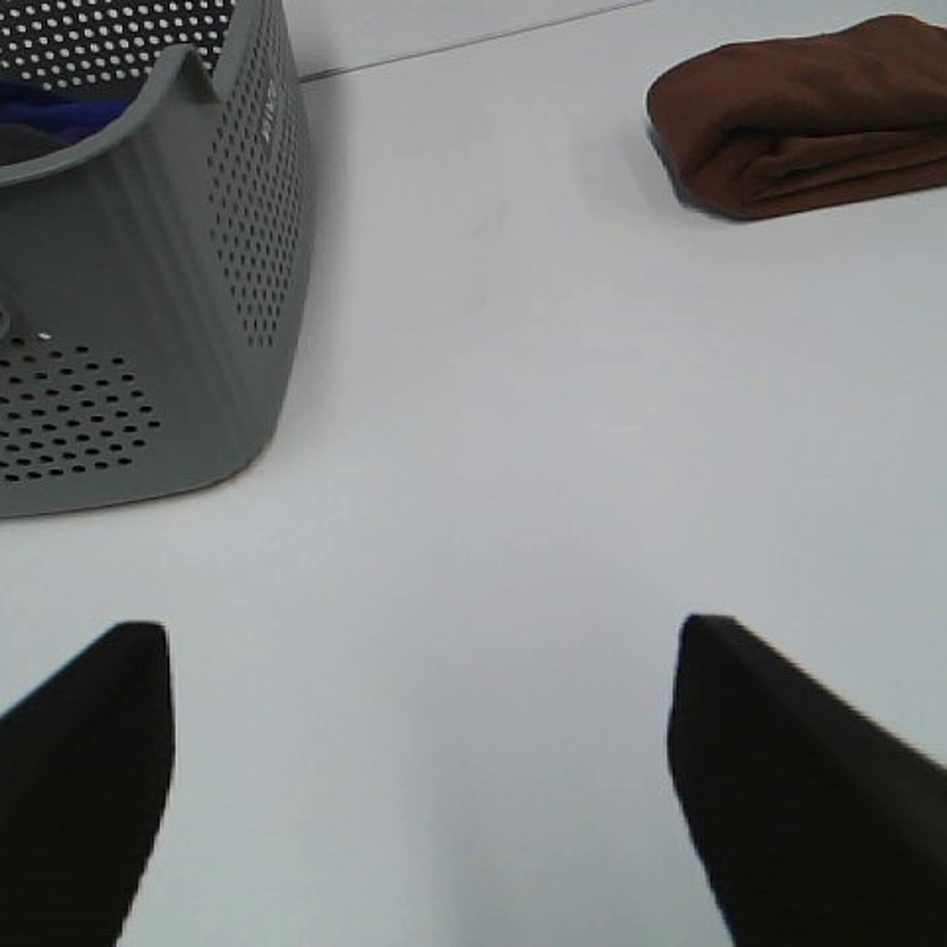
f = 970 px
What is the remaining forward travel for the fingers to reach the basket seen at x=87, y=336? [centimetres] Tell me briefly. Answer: Something like 26.6 cm.
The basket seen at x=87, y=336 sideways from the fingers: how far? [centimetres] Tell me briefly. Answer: Around 12.4 cm to the left.
